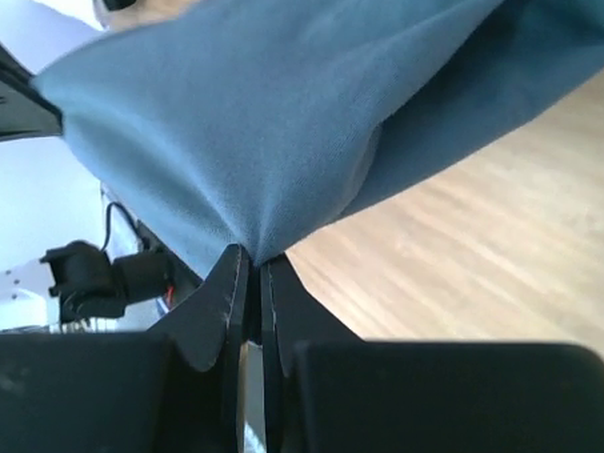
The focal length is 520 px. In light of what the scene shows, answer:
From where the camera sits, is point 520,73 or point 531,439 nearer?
point 531,439

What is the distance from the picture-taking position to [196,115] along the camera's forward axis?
0.590ft

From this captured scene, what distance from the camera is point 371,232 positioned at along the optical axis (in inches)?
13.66

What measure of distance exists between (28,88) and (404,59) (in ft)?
0.72

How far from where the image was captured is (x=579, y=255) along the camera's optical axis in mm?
238

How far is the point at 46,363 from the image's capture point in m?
0.03

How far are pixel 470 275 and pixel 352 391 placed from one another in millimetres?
267

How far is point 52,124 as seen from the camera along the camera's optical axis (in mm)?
284

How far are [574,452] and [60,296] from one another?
1.982 feet

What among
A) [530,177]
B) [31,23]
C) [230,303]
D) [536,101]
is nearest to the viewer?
[230,303]

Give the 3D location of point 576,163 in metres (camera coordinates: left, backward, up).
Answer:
(-0.117, -0.229, 0.027)

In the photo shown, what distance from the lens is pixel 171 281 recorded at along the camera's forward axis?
659 millimetres

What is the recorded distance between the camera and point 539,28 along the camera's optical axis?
21.0 centimetres

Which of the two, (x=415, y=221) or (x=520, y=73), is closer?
(x=520, y=73)

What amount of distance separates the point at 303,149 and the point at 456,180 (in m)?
0.16

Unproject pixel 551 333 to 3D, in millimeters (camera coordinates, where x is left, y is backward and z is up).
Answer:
(-117, -257, -50)

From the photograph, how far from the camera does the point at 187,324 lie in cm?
8.5

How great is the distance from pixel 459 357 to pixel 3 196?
92.1cm

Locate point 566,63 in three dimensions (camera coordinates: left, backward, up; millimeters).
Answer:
(-101, -202, 63)

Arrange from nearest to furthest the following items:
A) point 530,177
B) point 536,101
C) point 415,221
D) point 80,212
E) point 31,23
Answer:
point 536,101 → point 530,177 → point 415,221 → point 31,23 → point 80,212

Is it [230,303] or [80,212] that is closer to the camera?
[230,303]

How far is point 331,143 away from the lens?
14.9 centimetres

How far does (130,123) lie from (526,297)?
0.664ft
